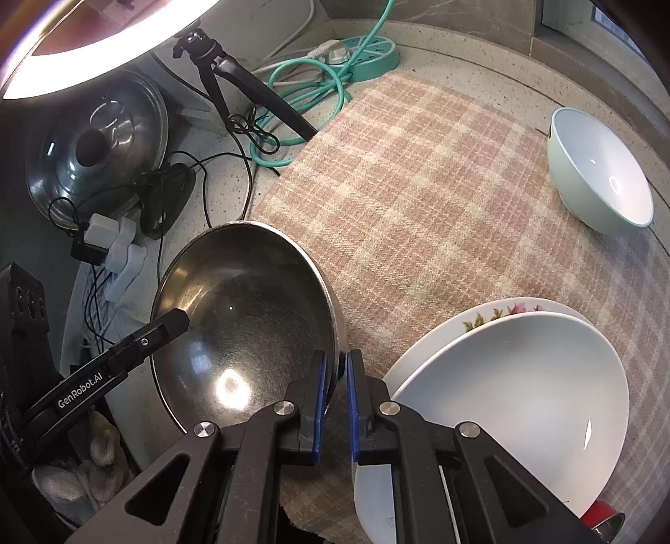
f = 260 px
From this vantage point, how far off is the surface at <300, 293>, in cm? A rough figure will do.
15 cm from the camera.

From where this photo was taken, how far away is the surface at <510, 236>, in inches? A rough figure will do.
That's 6 in.

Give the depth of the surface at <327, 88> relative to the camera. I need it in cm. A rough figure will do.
I'd estimate 26 cm.

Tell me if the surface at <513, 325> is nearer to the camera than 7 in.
yes

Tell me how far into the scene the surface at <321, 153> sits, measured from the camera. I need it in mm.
Maybe 215 mm.

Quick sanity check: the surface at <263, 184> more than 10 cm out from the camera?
yes

